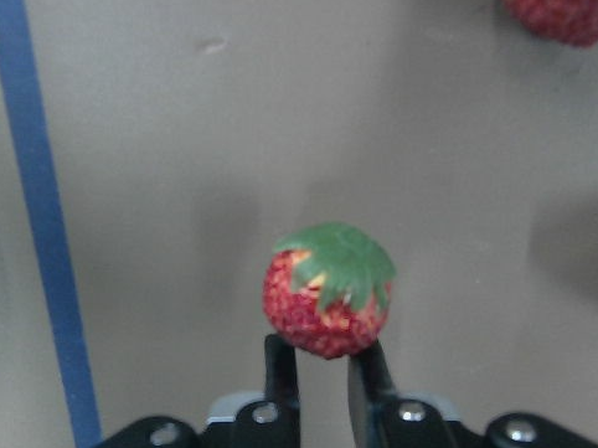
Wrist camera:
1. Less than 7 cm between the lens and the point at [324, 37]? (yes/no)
No.
